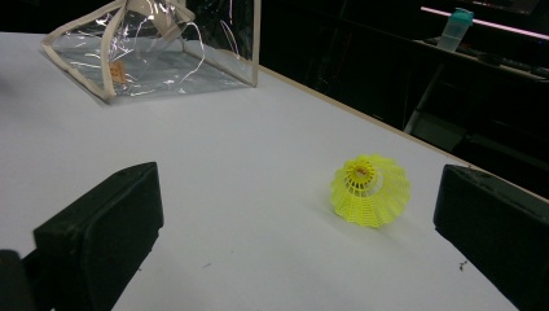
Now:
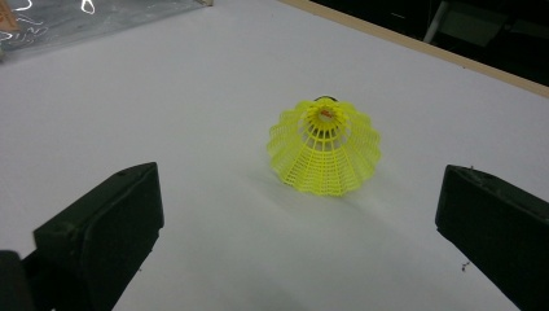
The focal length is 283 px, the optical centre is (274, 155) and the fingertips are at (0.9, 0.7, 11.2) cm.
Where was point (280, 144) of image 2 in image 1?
[335, 185]
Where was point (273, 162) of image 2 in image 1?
[332, 197]
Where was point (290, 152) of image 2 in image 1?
[340, 193]
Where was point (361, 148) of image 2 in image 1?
[392, 194]
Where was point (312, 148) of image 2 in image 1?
[352, 194]
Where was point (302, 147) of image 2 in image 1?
[346, 192]
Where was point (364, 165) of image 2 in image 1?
[395, 206]
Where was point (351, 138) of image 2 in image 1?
[383, 188]
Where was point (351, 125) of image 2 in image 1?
[383, 178]
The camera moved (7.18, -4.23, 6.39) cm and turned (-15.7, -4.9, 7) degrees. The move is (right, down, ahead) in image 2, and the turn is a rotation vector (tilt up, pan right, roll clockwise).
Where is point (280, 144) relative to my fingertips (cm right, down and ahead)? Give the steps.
In image 1: (335, 185)
Lens distortion: small
Corrected for the turn = (335, 185) rotated by (15.7, 4.9, -7) degrees = (360, 97)
Parallax in x = 360 - 280 = 80 px
Pixels from centre = 360 - 274 = 86 px
Depth = (focal length * move right - pixels from centre * move ahead) / parallax = (283 * 7.18 - 86 * 6.39) / 80 = (2031.94 - 549.54) / 80 = 1482.4 / 80 = 18.5 cm
Right of the camera = (x - centre x) * depth / focal length = (280 - 274) * 18.5 / 283 = 0.4 cm
Down from the camera = (y - centre y) * depth / focal length = (144 - 155) * 18.5 / 283 = -0.7 cm
From the fingertips = (right, down, depth) - fingertips = (0.4, -0.7, 18.5) - (0.9, 0.7, 11.2) = (-0.5, -1.4, 7.3) cm
Is that point where the fingertips would close? no
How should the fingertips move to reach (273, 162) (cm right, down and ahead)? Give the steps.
In image 1: (332, 197)
Lens distortion: small
Corrected for the turn = (332, 197) rotated by (15.7, 4.9, -7) degrees = (358, 110)
Parallax in x = 358 - 273 = 85 px
Pixels from centre = 358 - 274 = 84 px
Depth = (focal length * move right - pixels from centre * move ahead) / parallax = (283 * 7.18 - 84 * 6.39) / 85 = (2031.94 - 536.76) / 85 = 1495.18 / 85 = 17.6 cm
Right of the camera = (x - centre x) * depth / focal length = (273 - 274) * 17.6 / 283 = -0.1 cm
Down from the camera = (y - centre y) * depth / focal length = (162 - 155) * 17.6 / 283 = 0.4 cm
From the fingertips = (right, down, depth) - fingertips = (-0.1, 0.4, 17.6) - (0.9, 0.7, 11.2) = (-1.0, -0.3, 6.4) cm
Is that point where the fingertips would close? no
